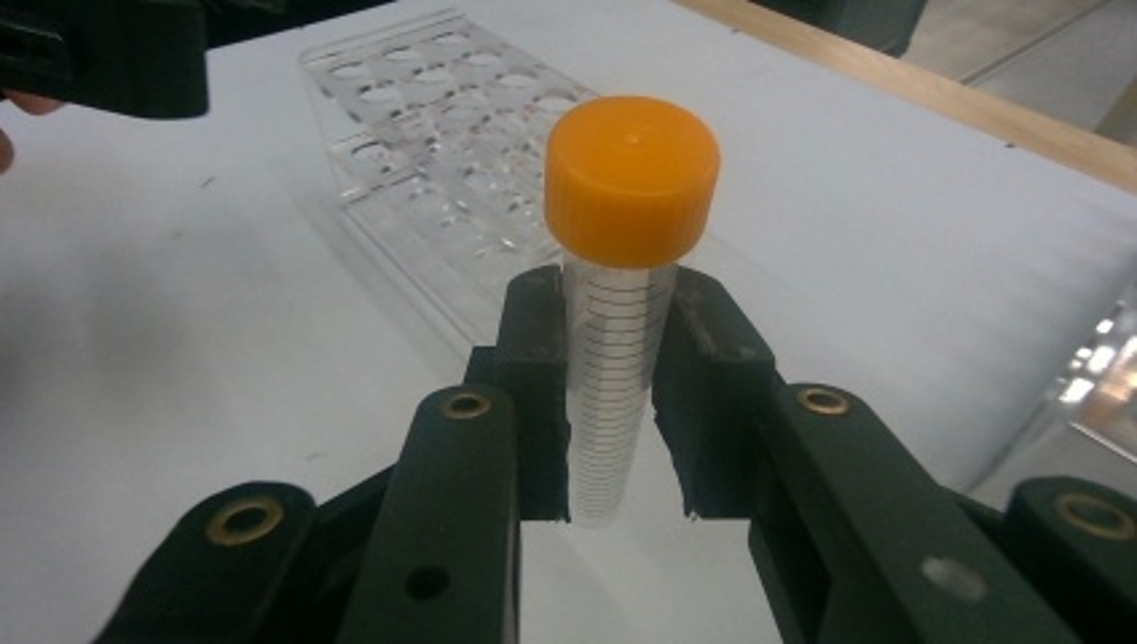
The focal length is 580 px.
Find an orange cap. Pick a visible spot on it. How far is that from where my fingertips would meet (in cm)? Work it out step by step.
Where the fingertips would meet: at (613, 366), depth ≈ 11.2 cm
Orange cap: at (634, 148), depth ≈ 6.1 cm
Ahead = object depth - fingertip depth = 6.1 - 11.2 = -5.1 cm
Right of the fingertips ≈ -0.2 cm
Down from the fingertips ≈ -2.6 cm
Total distance = √(ahead² + right² + down²) = √((-5.1)² + (-0.2)² + (-2.6)²) = 5.7 cm
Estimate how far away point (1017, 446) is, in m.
0.194
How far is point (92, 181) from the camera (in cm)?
29.2
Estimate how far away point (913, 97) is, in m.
0.406
